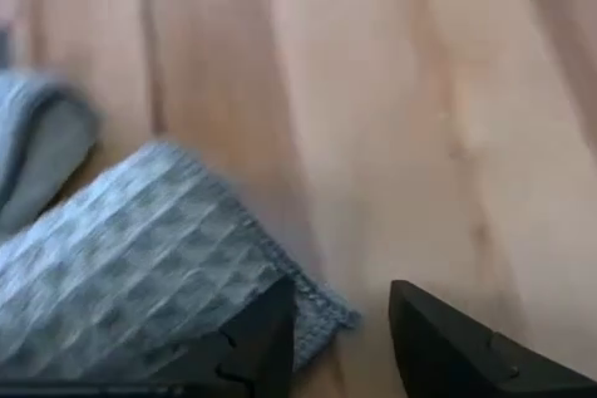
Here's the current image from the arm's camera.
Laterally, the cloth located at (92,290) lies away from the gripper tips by 0.056m to the left.
